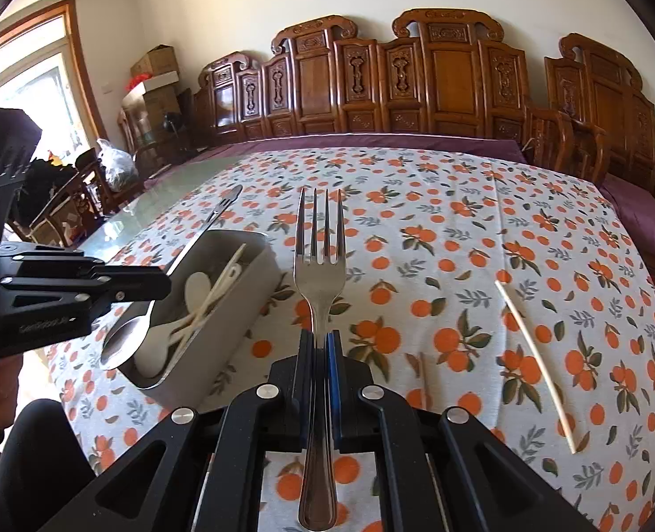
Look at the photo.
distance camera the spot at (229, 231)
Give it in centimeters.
32.3cm

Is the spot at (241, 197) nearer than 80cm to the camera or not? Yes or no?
Yes

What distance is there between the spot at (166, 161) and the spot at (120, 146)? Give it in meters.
0.576m

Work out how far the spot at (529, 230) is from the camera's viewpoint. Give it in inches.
12.2in

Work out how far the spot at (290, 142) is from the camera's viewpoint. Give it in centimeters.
126.9cm

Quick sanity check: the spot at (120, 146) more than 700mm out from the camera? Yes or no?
Yes

